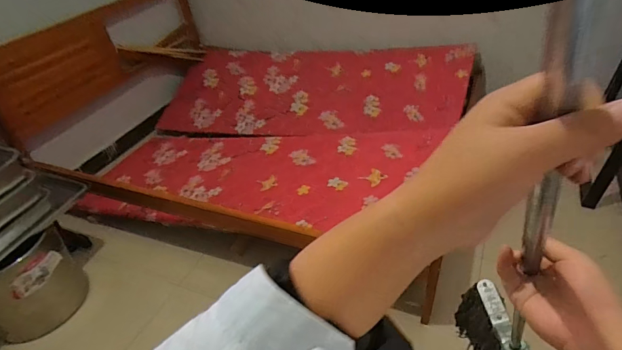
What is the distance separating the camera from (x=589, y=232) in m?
1.721

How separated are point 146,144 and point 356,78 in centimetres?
118.4

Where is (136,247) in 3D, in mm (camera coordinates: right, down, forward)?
(-702, 292, 1606)

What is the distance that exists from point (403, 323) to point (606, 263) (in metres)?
0.921

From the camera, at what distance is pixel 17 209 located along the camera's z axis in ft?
4.296

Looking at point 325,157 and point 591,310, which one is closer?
point 591,310

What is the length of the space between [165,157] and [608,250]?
82.99 inches

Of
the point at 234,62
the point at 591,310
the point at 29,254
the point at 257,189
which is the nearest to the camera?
the point at 591,310

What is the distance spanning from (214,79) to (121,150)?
26.82 inches

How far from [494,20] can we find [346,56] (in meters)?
0.802

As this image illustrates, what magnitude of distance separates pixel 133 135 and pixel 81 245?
92.7cm

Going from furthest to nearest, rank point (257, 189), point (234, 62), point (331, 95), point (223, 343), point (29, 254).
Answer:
1. point (234, 62)
2. point (331, 95)
3. point (257, 189)
4. point (29, 254)
5. point (223, 343)

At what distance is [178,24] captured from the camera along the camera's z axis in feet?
7.721

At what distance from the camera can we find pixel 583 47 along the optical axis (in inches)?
85.06

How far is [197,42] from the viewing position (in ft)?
8.208

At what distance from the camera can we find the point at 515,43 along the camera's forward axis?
2107mm

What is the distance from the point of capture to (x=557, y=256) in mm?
340

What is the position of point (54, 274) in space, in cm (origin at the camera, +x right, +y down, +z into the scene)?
(-88.6, 34.4, 138.2)

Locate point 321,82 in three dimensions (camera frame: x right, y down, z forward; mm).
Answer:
(61, -501, 2156)

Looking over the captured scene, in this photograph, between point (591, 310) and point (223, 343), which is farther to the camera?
point (591, 310)

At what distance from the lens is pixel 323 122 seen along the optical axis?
193.4 centimetres

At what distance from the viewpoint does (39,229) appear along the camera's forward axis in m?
1.332

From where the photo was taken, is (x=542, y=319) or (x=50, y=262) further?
(x=50, y=262)
